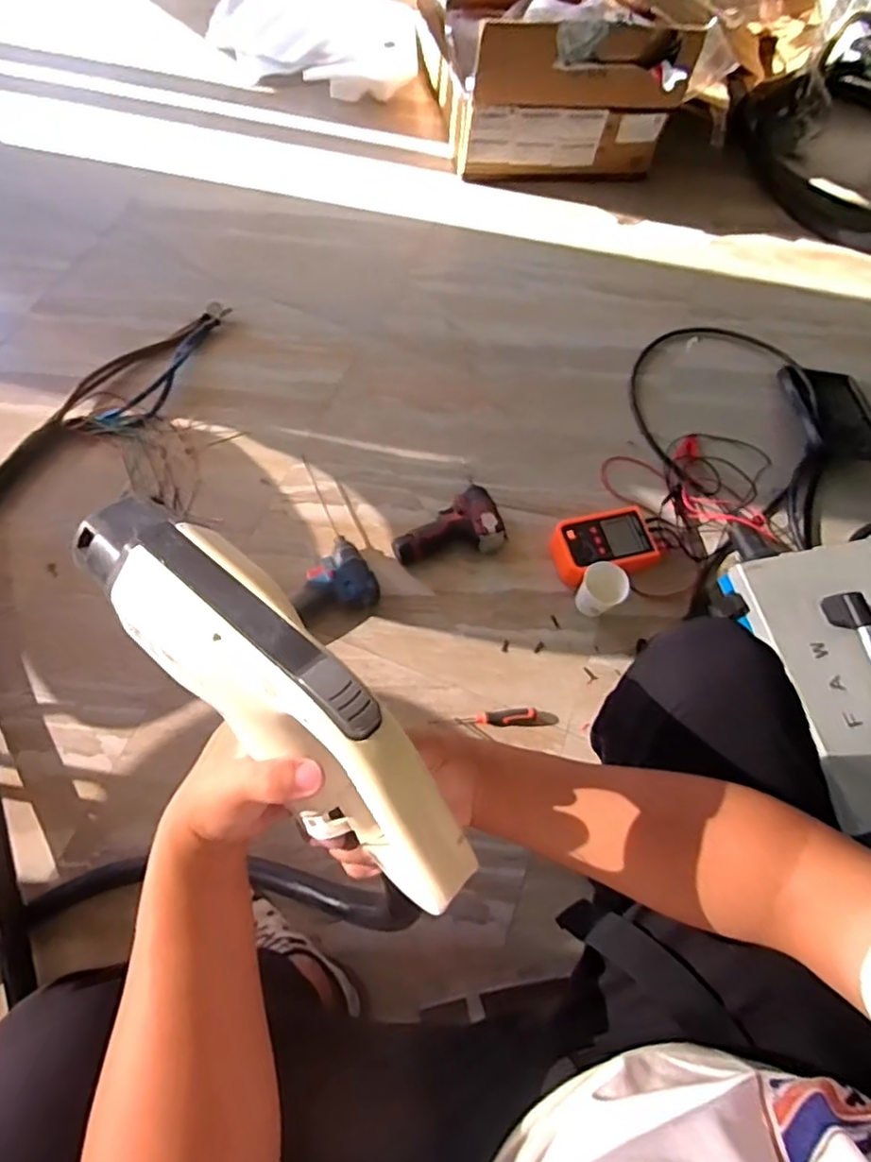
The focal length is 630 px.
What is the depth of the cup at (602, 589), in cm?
104.0
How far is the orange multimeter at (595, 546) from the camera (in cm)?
107.4
